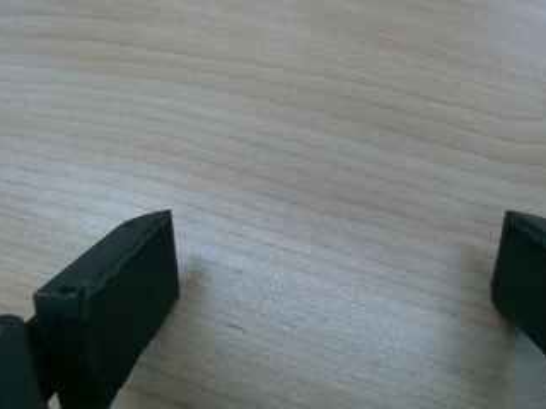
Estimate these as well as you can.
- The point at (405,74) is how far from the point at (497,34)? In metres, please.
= 0.046
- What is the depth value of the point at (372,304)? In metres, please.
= 0.098
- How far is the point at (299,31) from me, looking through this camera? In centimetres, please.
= 14.8
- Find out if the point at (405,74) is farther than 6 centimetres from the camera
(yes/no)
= Yes.
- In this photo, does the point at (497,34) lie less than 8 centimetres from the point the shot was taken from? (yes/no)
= No.
